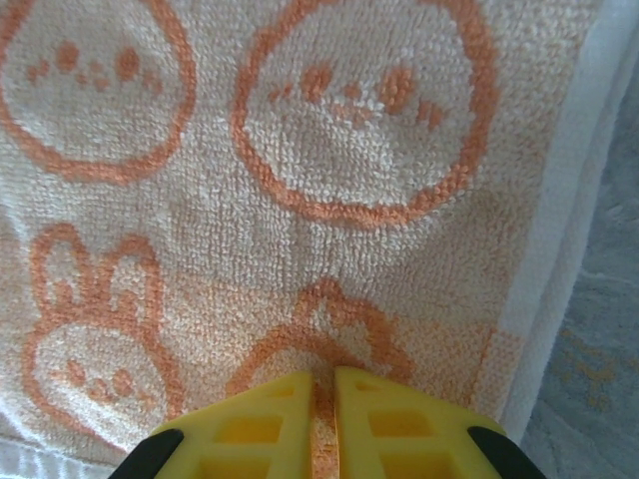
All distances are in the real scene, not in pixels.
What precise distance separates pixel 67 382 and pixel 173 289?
0.047 metres

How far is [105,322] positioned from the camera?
0.100 metres

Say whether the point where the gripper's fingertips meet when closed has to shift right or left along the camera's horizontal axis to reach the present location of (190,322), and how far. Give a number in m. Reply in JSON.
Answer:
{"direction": "left", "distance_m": 0.033}

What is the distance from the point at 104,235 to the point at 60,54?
0.041 metres

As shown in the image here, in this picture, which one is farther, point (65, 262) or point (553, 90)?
point (65, 262)

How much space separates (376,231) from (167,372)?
0.065 meters

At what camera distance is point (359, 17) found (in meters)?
0.072

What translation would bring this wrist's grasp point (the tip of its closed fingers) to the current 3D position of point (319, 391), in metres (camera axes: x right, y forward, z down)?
(-0.001, -0.001, 0.001)

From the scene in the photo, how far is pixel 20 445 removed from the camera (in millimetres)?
121

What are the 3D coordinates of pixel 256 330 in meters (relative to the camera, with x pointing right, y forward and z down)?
(-0.015, 0.092, 0.021)

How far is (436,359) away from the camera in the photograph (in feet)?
0.280

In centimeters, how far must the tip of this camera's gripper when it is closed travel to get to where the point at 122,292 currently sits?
5.5

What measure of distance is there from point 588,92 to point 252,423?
0.282 feet

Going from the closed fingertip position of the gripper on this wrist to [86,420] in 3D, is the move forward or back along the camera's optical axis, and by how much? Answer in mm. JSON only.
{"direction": "forward", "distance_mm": 18}

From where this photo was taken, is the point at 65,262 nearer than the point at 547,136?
No

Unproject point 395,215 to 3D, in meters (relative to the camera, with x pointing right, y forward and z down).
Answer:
(0.015, 0.078, -0.005)

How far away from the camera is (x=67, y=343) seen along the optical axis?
10.4cm

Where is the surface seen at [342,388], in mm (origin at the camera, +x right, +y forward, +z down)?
(5, 80, 31)

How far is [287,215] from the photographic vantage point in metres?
0.083

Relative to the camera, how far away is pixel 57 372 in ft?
0.355

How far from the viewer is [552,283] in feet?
0.260

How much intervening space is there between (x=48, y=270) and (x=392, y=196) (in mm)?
89

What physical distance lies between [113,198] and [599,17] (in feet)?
0.342

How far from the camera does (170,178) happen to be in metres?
0.088
